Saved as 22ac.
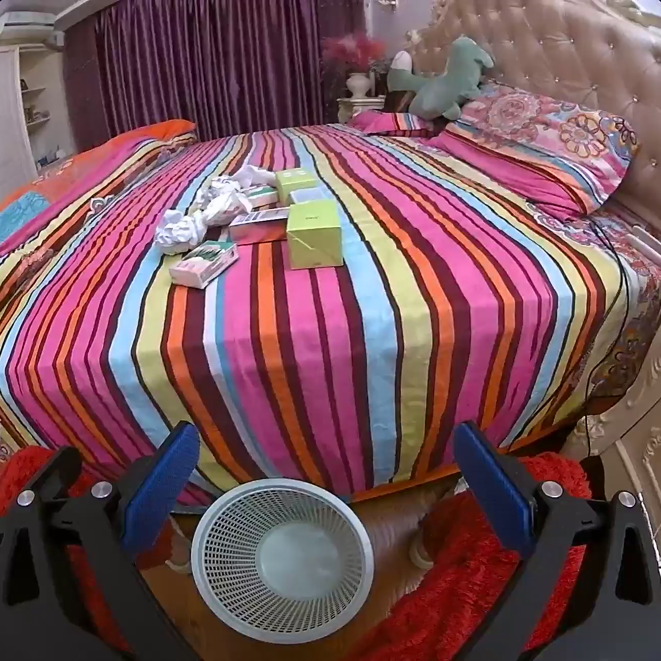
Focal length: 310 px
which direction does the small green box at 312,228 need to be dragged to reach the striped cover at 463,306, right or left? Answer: Right
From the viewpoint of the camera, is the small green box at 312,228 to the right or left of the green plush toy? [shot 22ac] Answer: Left
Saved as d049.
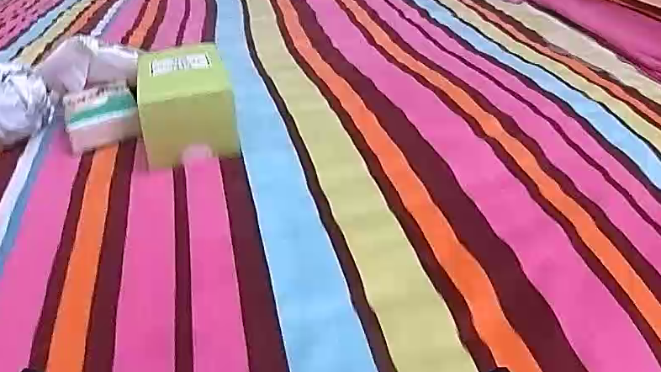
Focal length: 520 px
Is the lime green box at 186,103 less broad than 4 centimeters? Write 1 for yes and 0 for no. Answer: 0
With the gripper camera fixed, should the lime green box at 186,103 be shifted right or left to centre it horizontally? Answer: Right
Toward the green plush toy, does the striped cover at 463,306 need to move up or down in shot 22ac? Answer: Up
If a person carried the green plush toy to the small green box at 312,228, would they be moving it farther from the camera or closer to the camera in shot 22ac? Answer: Closer
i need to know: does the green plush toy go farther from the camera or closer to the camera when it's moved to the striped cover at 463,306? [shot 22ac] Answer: Closer
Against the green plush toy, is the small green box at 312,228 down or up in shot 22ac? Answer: Down
